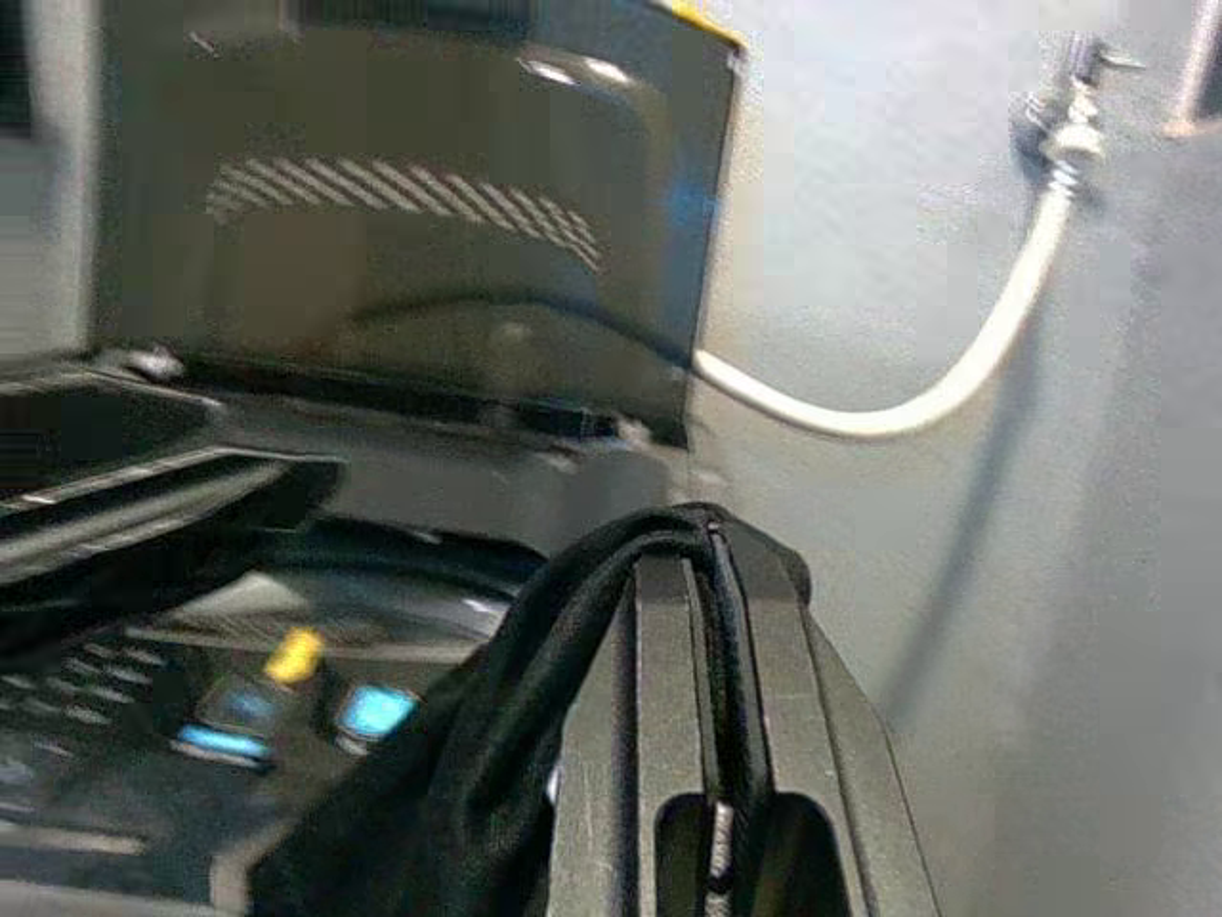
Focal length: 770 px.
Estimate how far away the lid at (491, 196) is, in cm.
53.0
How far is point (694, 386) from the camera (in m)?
0.531
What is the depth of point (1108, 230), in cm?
64.2
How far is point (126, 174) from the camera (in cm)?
53.5
